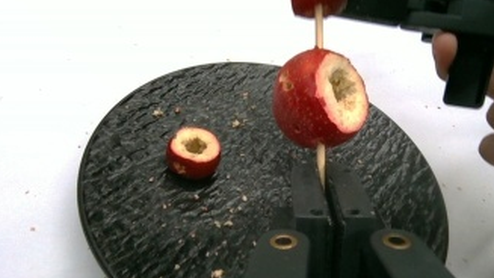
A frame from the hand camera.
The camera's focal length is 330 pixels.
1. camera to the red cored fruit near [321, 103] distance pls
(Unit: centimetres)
~7.9 centimetres
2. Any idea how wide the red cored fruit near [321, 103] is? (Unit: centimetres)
~2.4 centimetres
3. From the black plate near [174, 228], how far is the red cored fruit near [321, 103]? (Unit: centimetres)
~11.3 centimetres
